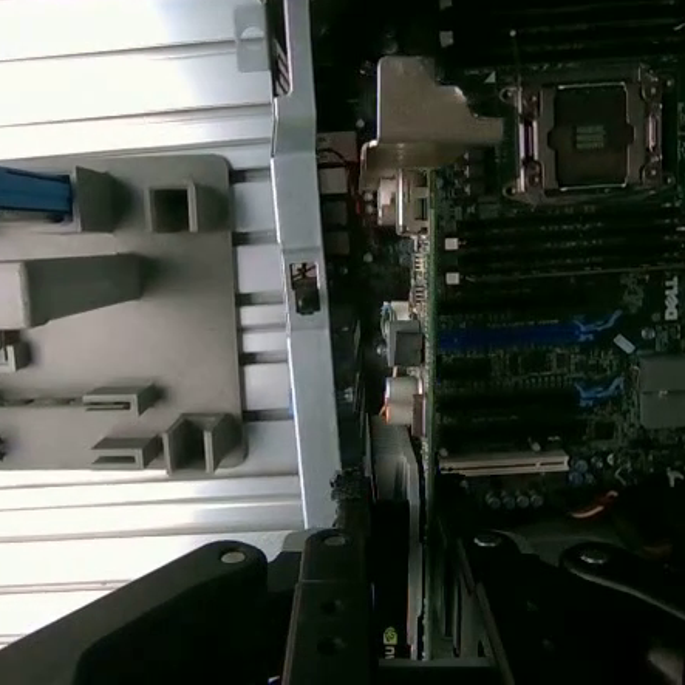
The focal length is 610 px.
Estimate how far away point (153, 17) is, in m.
0.38
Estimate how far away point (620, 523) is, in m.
0.34
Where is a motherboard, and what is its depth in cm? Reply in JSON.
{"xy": [622, 286], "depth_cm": 37.3}
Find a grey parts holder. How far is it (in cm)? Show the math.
Location: (169, 336)
Edges: (64, 159), (84, 467)
Size in the image = sqrt((84 - 64)**2 + (467 - 159)**2) = 309 px
Real size ~ 20.6 cm
Depth = focal length * real size / size in the image = 610 * 20.6 / 309 = 40.7 cm
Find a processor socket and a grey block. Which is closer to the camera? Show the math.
Processor socket: pixel (588, 127), depth ~ 35.7 cm
Grey block: pixel (20, 294), depth ~ 25.7 cm
Comparison: 25.7 < 35.7
Closer to the camera: grey block
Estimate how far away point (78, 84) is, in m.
0.39
